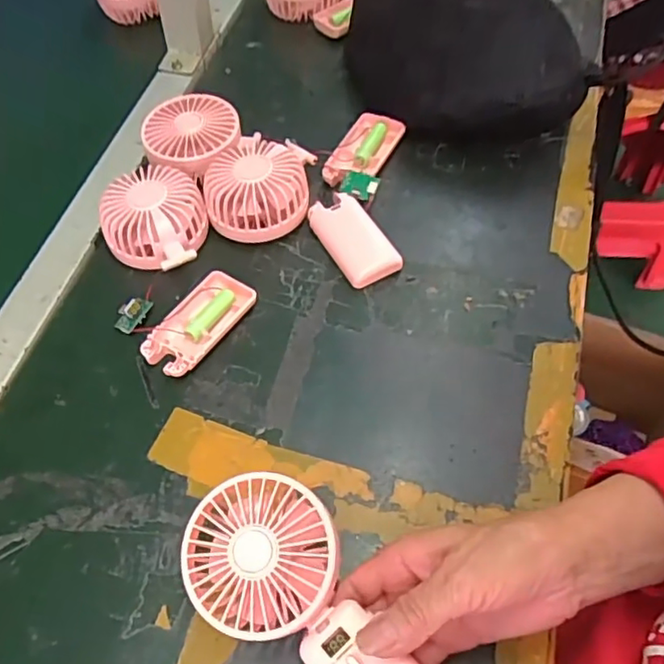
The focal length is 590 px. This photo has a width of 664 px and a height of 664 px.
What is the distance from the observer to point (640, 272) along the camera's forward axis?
135.1 centimetres

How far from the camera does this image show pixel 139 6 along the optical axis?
0.689 meters

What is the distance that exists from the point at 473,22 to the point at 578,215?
191 millimetres

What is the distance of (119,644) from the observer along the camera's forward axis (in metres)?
0.320

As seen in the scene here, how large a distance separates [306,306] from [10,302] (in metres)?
0.233

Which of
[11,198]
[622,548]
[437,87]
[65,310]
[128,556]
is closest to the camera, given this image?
[622,548]

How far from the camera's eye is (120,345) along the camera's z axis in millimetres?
446

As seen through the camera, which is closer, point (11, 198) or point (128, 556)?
point (128, 556)

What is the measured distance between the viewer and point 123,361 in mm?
439

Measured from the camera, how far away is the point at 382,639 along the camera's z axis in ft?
0.903

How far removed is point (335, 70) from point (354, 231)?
0.789ft

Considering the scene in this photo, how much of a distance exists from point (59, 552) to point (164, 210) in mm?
271

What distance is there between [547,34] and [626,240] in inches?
33.93

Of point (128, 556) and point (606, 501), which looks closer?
point (606, 501)

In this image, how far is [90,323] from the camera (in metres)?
0.461

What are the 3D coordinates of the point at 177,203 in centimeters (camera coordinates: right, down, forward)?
(-12.8, -10.2, 48.5)

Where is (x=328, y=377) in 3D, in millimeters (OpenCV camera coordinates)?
(-5, 35, 434)

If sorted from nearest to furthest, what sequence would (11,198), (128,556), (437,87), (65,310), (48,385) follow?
(128,556), (48,385), (65,310), (437,87), (11,198)

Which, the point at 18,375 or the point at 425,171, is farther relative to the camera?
the point at 425,171

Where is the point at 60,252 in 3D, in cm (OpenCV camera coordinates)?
(-23.2, -6.5, 48.9)

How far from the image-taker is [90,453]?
394 mm

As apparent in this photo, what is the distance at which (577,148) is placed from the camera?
1.902ft

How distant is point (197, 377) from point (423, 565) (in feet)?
0.711
